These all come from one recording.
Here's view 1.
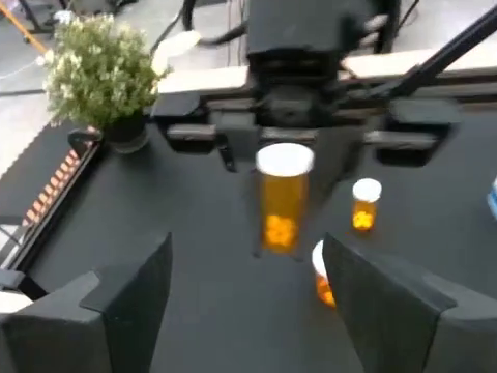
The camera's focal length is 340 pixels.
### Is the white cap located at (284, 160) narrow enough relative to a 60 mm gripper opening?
yes

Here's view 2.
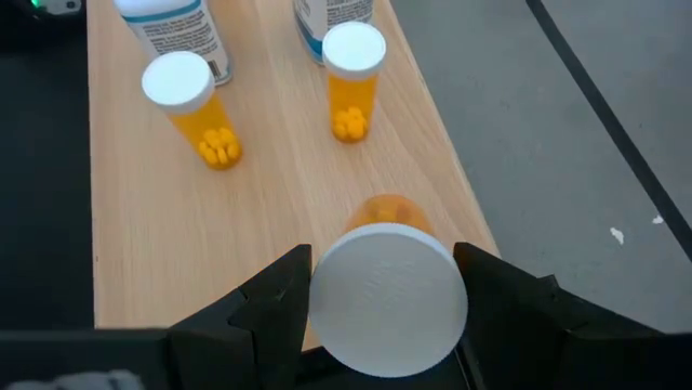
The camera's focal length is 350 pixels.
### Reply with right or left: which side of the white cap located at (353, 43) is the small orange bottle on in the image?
left

